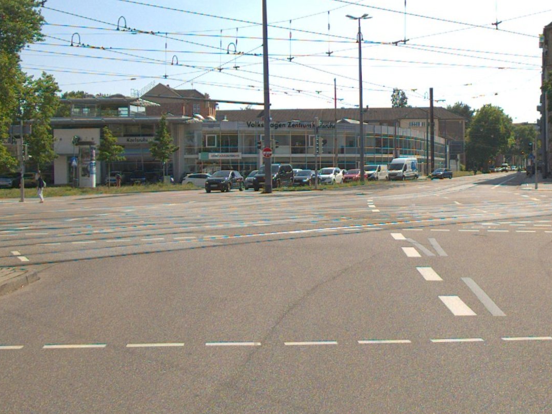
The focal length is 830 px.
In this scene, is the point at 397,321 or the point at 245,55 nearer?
the point at 397,321

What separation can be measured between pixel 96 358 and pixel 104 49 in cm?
2158

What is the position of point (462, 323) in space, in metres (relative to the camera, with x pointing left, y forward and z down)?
(-1.97, 8.73, 1.18)

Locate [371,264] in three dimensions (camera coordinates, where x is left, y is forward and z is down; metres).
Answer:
(-1.59, 13.88, 0.92)

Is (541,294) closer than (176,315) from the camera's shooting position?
No

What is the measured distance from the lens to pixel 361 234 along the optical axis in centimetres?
1896

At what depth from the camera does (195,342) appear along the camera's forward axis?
7.79 m

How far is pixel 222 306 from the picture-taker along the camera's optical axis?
9811 mm

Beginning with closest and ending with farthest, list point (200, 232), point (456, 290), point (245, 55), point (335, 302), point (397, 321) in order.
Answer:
point (397, 321) → point (335, 302) → point (456, 290) → point (200, 232) → point (245, 55)

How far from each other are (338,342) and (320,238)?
10284 mm

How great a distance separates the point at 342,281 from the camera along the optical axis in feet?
39.5

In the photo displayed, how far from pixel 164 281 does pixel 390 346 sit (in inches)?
200

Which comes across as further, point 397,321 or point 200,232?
point 200,232

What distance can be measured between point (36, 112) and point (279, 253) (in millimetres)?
62419

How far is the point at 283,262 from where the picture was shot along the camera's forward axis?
14.1 meters

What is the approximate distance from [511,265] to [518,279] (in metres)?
1.69

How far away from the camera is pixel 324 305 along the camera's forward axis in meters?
9.81

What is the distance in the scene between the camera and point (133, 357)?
717cm

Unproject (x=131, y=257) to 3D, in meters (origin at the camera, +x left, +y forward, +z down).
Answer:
(2.53, 14.96, 0.84)

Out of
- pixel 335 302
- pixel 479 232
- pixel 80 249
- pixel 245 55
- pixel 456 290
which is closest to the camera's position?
pixel 335 302

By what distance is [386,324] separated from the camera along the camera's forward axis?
8.72 m

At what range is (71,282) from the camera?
1179 centimetres

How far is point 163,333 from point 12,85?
66.0 metres
